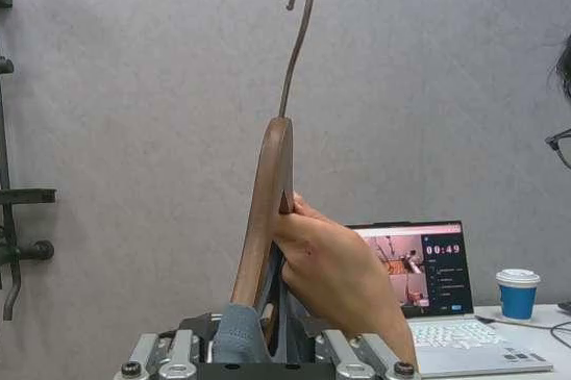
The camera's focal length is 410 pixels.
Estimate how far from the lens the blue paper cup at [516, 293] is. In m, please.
0.976 meters.
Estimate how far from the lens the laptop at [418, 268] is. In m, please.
0.982 meters.
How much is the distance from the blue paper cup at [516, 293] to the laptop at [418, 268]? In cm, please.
24.3 centimeters.
